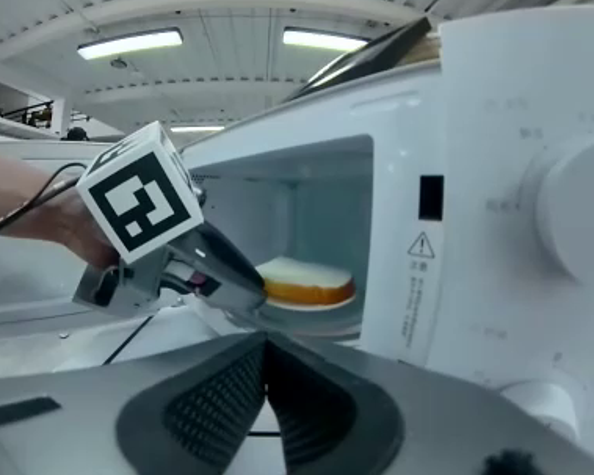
The photo places the warning label @ <417, 267> at a depth of 0.117m.
From point <232, 228> to the warning label @ <417, 267> it is 0.348m.
The distance separating point <350, 24> and point <101, 52> is roughly 2.585m.
Point <232, 228> sits 0.415m from the camera.
